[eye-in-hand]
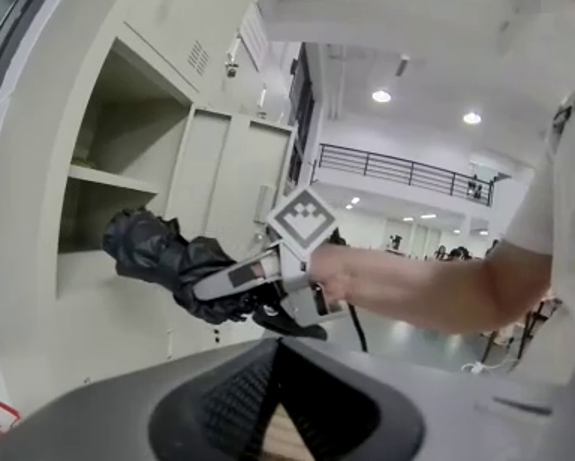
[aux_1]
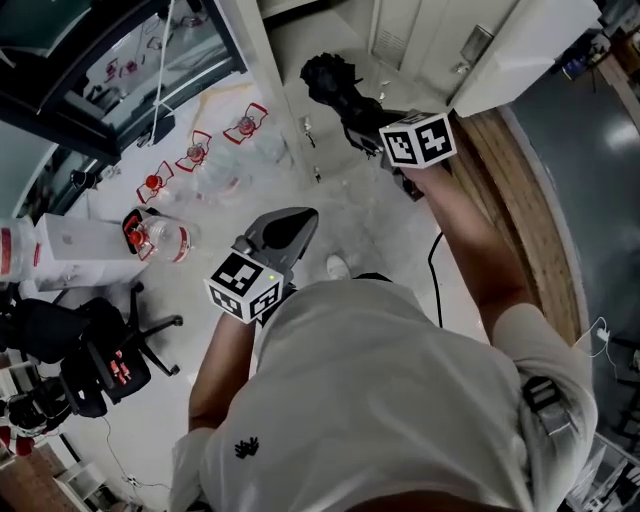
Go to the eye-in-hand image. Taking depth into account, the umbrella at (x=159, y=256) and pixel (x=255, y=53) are 77.1 centimetres apart.
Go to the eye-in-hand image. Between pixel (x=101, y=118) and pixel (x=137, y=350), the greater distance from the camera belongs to pixel (x=101, y=118).
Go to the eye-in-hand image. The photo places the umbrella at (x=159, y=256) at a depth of 25.6 centimetres.
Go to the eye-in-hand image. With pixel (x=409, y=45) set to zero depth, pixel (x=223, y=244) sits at -84.4 centimetres.
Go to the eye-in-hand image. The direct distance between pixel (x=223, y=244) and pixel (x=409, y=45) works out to 200.9 centimetres.
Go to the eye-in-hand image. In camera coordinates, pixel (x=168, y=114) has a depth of 49.6 centimetres.
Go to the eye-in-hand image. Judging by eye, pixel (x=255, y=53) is 66.2 centimetres from the camera.
